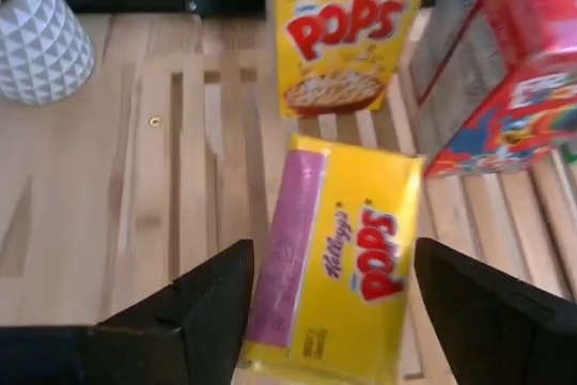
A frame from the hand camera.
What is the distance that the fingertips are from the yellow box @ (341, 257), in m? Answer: 0.010 meters
